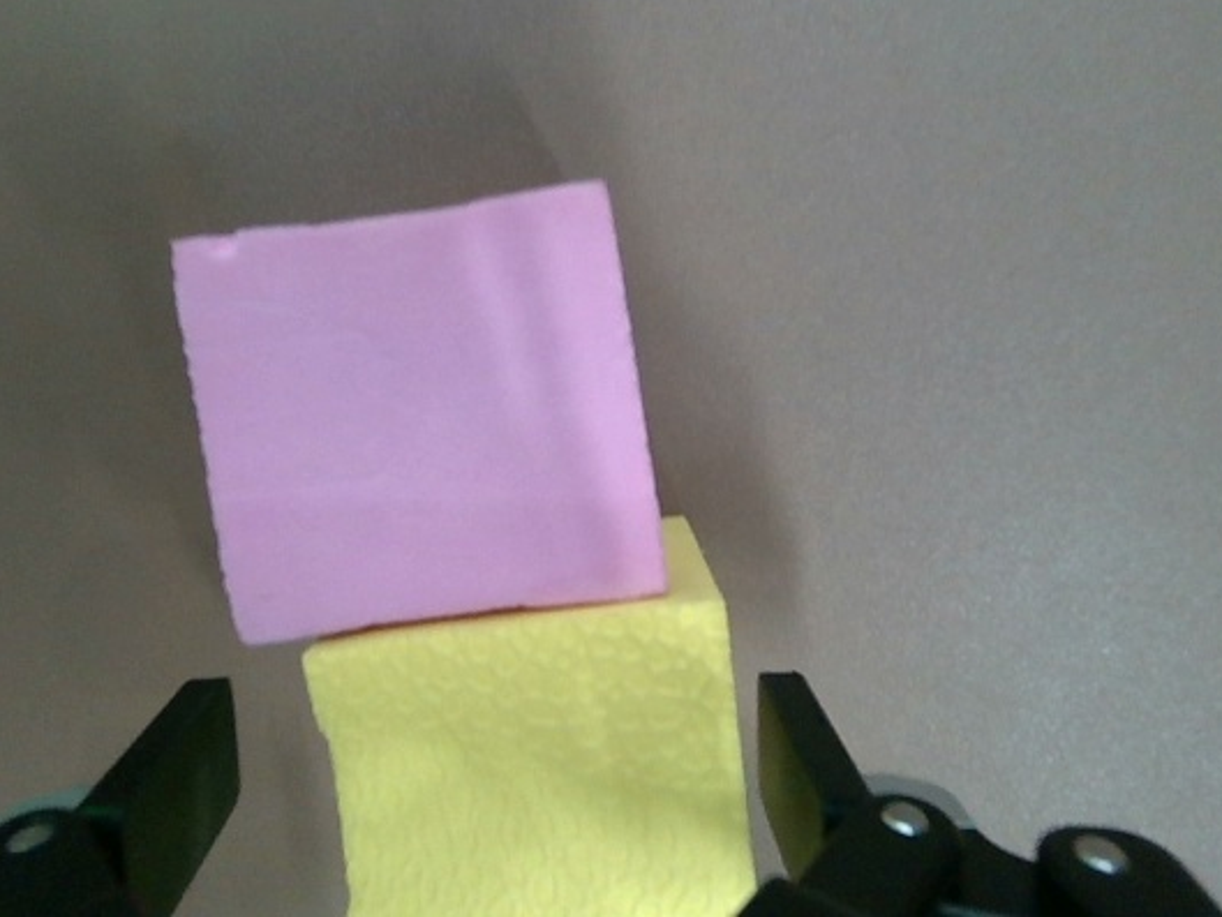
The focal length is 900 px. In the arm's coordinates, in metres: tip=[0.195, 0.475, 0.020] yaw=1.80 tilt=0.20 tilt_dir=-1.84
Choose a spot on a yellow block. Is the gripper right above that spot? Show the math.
Yellow block: at (534, 765)
Spot straight below the gripper: (498, 691)
Error right in the image ≈ 0.014 m
Error up in the image ≈ 0.005 m (as if seen from straight overhead; perspective puts the point's pixel below the landing spot)
Image right, in the arm's axes = (cos(yaw), sin(yaw)) = (cos(1.80), sin(1.80)) = (-0.227, 0.974)
Image up, in the arm's axes = (-sin(yaw), cos(yaw)) = (-0.974, -0.227)
Move = error right × image right + error up × image up = 0.014 × (-0.227, 0.974) + 0.005 × (-0.974, -0.227) = (-0.008, 0.013) m
Goal = tip + move = (0.195, 0.475) + (-0.008, 0.013) = (0.187, 0.488) m
Distance to move = √((-0.008)² + 0.013²) = 0.015 m
Lined up (within 0.02 m)? 0.015 < 0.02, so yes
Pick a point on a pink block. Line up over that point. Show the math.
Pink block: at (416, 379)
Spot straight below the gripper: (498, 691)
Error right in the image ≈ -0.003 m
Error up in the image ≈ 0.059 m
Image right, in the arm's axes = (cos(yaw), sin(yaw)) = (cos(1.80), sin(1.80)) = (-0.227, 0.974)
Image up, in the arm's axes = (-sin(yaw), cos(yaw)) = (-0.974, -0.227)
Move = error right × image right + error up × image up = -0.003 × (-0.227, 0.974) + 0.059 × (-0.974, -0.227) = (-0.057, -0.016) m
Goal = tip + move = (0.195, 0.475) + (-0.057, -0.016) = (0.138, 0.459) m
Distance to move = √((-0.057)² + (-0.016)²) = 0.059 m
Lined up already (within 0.02 m)? 0.059 ≥ 0.02, so no
